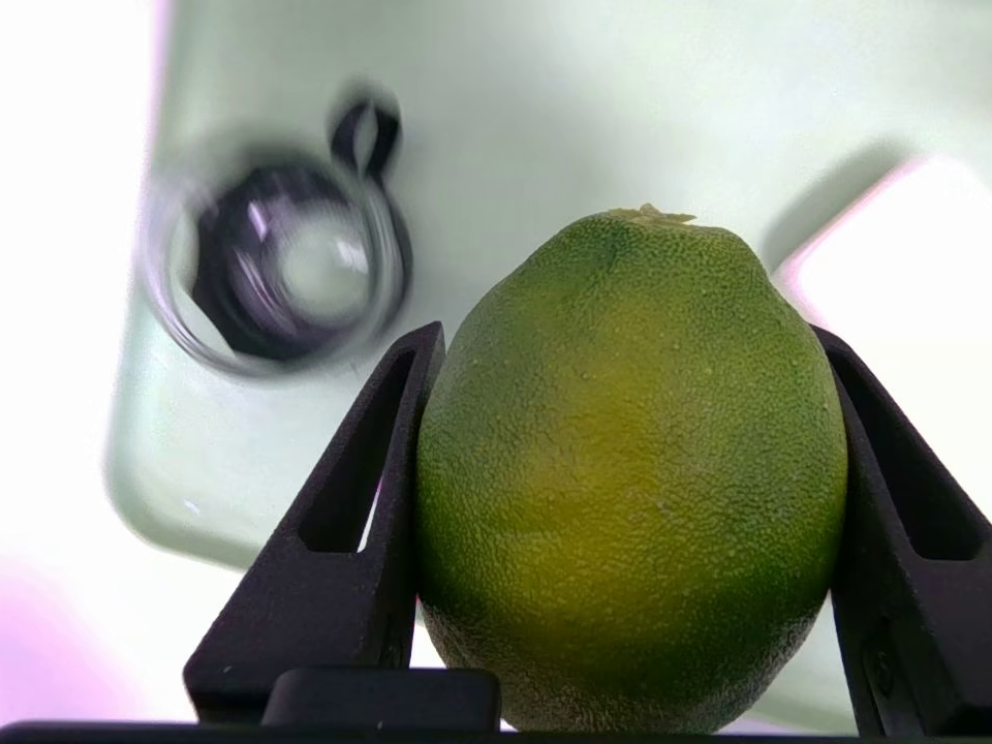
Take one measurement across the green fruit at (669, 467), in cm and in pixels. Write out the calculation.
Actual span ≈ 5.9 cm
Endpoints: (418, 465), (846, 470)
Span in the image = √((846 - 418)² + (470 - 465)²) = 428 px
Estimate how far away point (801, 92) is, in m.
0.232
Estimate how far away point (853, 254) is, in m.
0.233
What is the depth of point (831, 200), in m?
0.235
